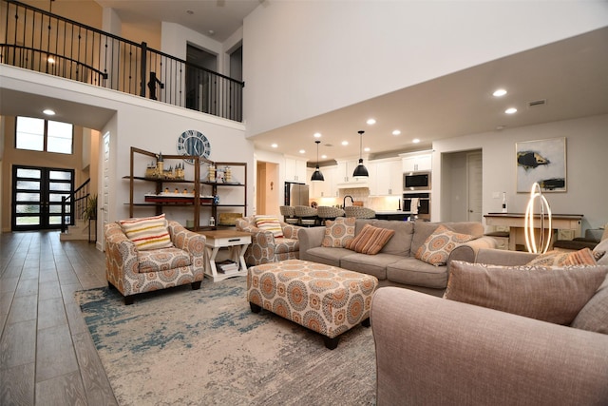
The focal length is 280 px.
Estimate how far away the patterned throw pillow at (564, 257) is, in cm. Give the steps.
Edge pixels: (534, 258), (600, 256)
Physical span ≈ 29.6 cm
Span in pixels = √((600 - 534)² + (258 - 256)²) = 66 px
Depth = focal length · physical span / span in pixels = 280 · 29.6 / 66 = 125.6 cm
